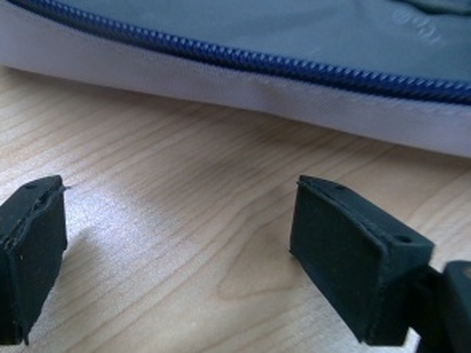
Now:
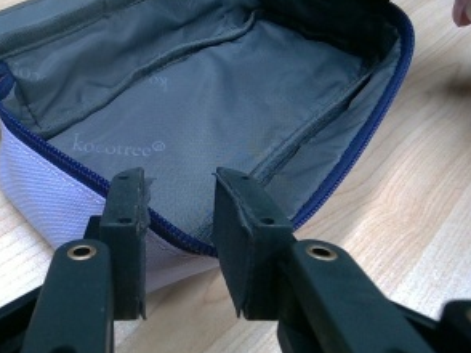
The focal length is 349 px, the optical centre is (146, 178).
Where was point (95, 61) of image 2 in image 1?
out of view
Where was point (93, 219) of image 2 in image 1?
on the gripper
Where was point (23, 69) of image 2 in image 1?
out of view
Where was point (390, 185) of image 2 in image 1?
out of view
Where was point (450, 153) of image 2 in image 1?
out of view
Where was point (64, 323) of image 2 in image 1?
on the gripper
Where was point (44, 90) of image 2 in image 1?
out of view
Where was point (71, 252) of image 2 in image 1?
on the gripper
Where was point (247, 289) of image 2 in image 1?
on the gripper
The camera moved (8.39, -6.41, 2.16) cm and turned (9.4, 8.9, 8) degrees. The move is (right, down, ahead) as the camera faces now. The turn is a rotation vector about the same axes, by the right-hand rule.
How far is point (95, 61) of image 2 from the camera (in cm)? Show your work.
In image 1: out of view, so can't triangulate
Estimated depth ≈ 18.7 cm
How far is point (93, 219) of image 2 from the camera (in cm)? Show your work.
In image 1: it moves with the camera, so can't triangulate
Estimated depth ≈ 8.7 cm
